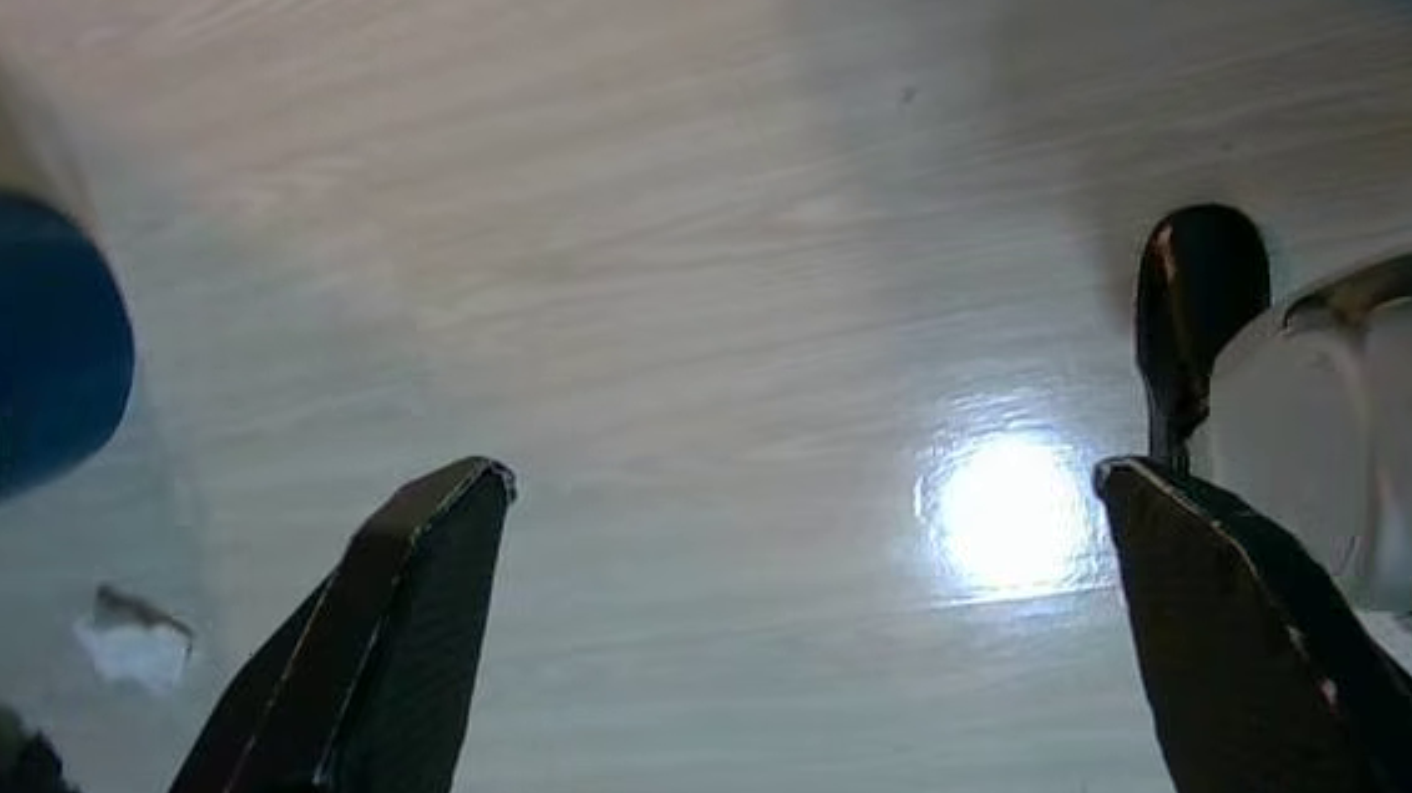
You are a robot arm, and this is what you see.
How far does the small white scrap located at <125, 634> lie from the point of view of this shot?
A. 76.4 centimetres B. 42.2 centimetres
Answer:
A
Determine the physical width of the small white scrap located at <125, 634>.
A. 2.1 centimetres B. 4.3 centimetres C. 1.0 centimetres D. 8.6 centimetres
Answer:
D
